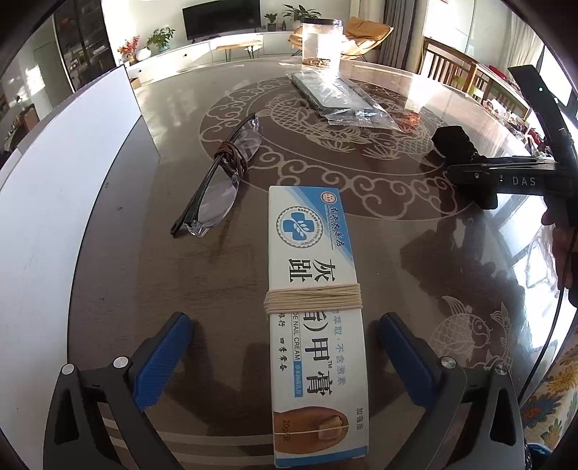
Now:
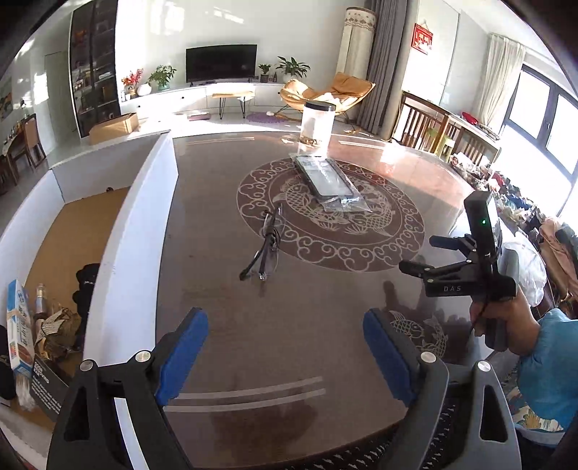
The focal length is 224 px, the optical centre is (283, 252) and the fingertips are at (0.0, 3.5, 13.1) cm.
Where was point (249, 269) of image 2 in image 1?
[184, 218]
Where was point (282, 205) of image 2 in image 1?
[264, 121]
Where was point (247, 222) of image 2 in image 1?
[205, 147]
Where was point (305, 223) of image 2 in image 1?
[297, 141]
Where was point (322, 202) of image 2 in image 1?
[326, 114]
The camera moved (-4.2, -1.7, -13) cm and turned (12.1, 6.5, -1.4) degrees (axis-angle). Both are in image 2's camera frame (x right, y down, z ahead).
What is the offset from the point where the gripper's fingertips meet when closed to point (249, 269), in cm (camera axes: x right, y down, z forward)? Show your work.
Match in image 1: (184, 218)
Lens distortion: small
Without the rotation = (184, 218) rotated by (-12.1, -6.5, 1.4) degrees = (153, 262)
Parallax in x = 153 − 249 = -96 px
Pixels from centre = 153 − 283 = -130 px
Depth = (focal length × move right − pixels from centre × move ahead) / parallax = (224 × (-4.2) − (-130) × (-13)) / (-96) = (-940.8 − 1690) / (-96) = -2630.8 / (-96) = 27.4 cm
Right of the camera ≈ -4.3 cm
Down from the camera ≈ 2.2 cm
Offset = (right, down, depth) − fingertips = (-4.3, 2.2, 27.4) − (0.0, 3.5, 13.1) = (-4.3, -1.3, 14.3) cm
Between the fingers? no
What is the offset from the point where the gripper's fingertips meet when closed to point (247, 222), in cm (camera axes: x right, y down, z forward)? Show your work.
Match in image 1: (205, 147)
Lens distortion: too large to triangulate
Estimated depth ≈ 32.7 cm
Right of the camera = (x − centre x) × depth / focal length = (247 − 283) × 32.7 / 224 = -5.3 cm
Down from the camera = (y − centre y) × depth / focal length = (222 − 252) × 32.7 / 224 = -4.4 cm
Offset = (right, down, depth) − fingertips = (-5.3, -4.4, 32.7) − (0.0, 3.5, 13.1) = (-5.3, -7.9, 19.6) cm
Between the fingers? no
